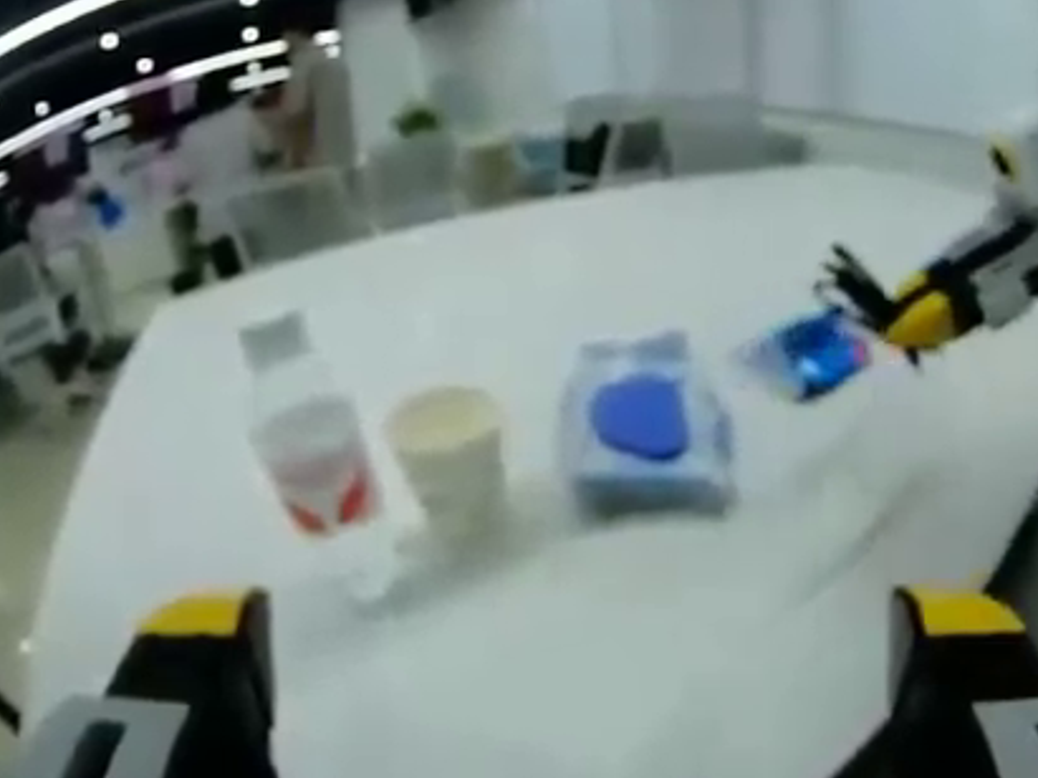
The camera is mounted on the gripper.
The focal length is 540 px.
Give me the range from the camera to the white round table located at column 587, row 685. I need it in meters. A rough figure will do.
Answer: 0.23 m
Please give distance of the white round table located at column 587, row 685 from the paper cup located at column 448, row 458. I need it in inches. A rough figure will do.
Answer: 6 in
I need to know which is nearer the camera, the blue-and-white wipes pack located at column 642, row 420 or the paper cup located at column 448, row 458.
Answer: The paper cup
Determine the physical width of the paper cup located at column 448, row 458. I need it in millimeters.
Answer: 63 mm
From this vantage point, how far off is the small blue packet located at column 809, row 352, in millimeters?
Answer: 481 mm
